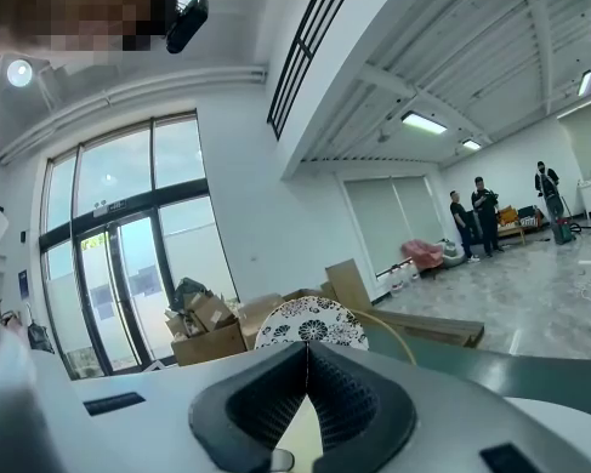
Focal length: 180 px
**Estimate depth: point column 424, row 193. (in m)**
It's 4.497 m away.

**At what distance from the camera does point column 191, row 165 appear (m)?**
I'd say 2.919 m.

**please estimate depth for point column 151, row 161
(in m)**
Looks like 2.716 m.

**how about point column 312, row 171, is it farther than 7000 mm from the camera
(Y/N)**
N

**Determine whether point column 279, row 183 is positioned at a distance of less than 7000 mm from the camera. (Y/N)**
Y

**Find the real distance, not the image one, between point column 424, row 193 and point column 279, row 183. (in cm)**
About 414.2 cm, straight-line.

